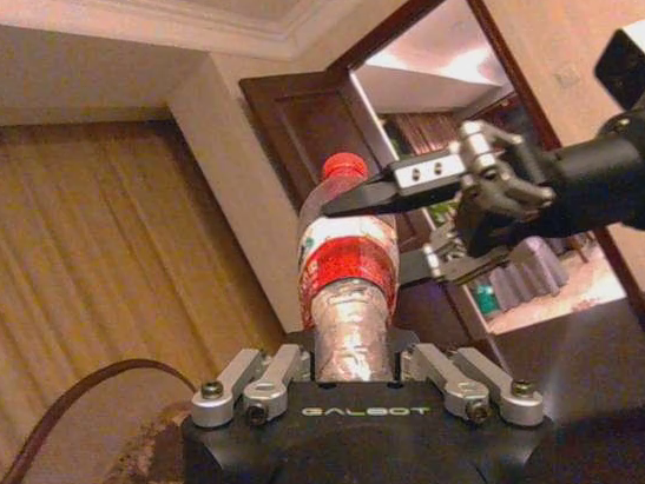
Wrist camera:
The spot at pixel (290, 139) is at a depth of 224 cm.
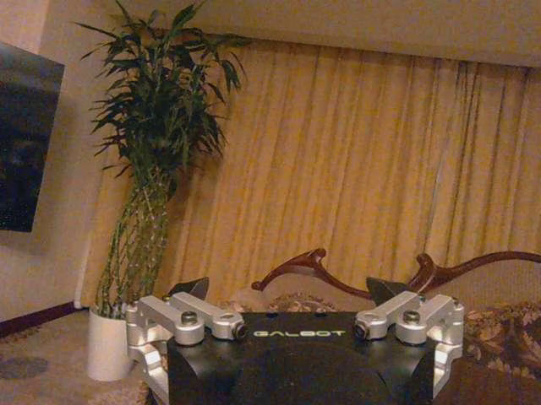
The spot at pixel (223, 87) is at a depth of 255 cm.
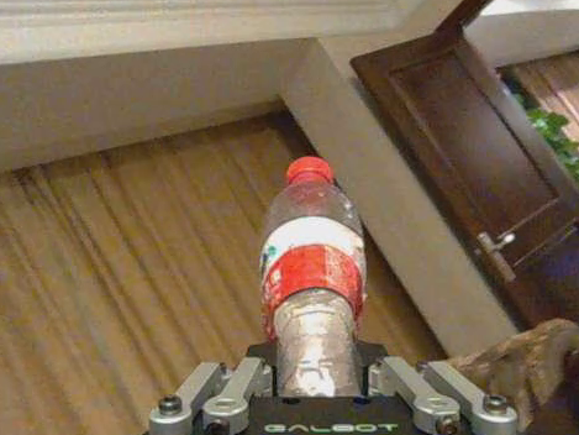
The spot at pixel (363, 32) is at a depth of 274 cm.
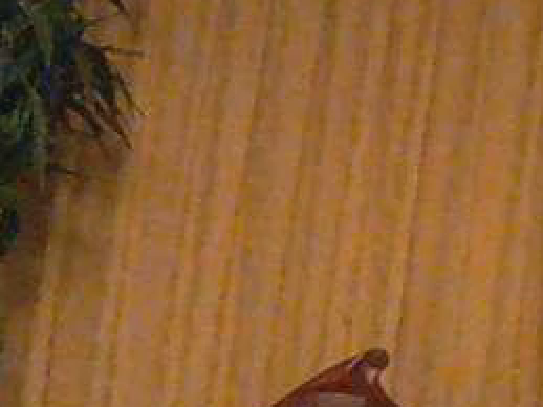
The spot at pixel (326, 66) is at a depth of 259 cm.
